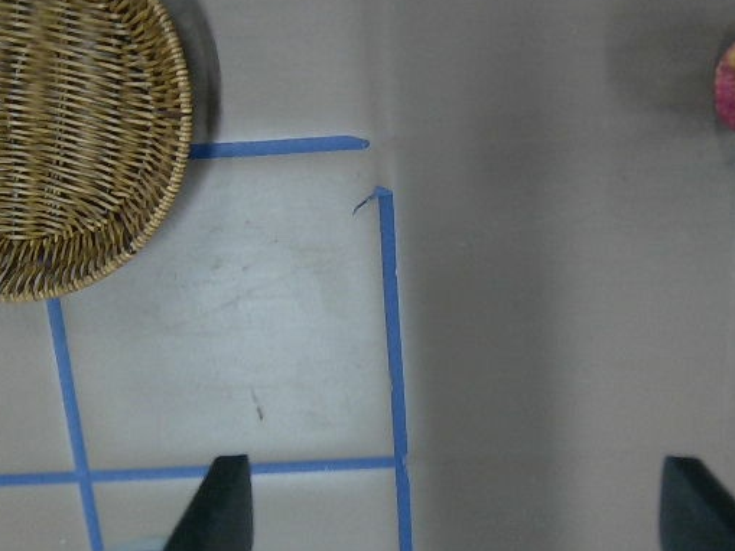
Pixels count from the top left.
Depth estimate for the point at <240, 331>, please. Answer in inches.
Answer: 18.9
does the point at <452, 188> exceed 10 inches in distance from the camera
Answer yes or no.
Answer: Yes.
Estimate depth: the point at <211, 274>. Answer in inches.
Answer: 18.5
